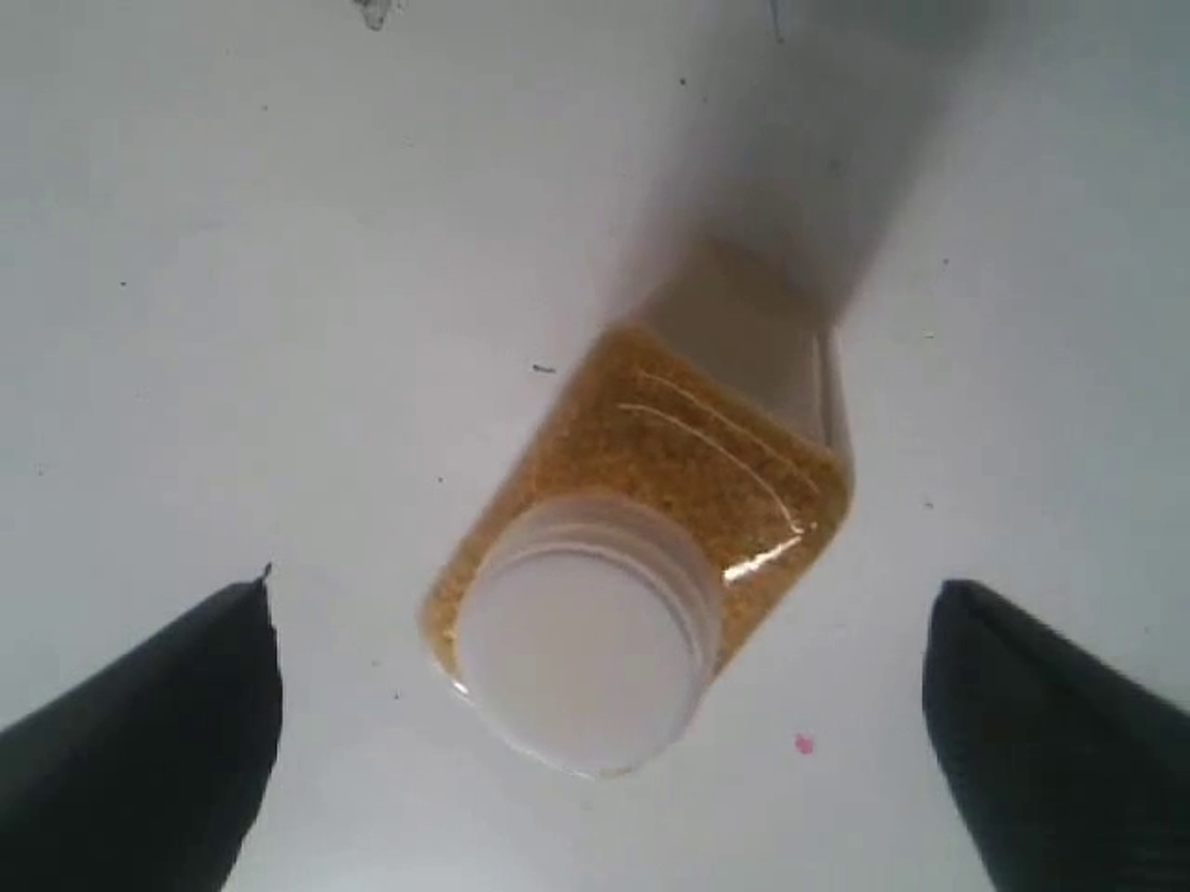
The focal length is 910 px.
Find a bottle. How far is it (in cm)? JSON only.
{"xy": [679, 487], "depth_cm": 15.4}
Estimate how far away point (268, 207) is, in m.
0.308
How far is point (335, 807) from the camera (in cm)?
37.1
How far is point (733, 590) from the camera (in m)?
0.159
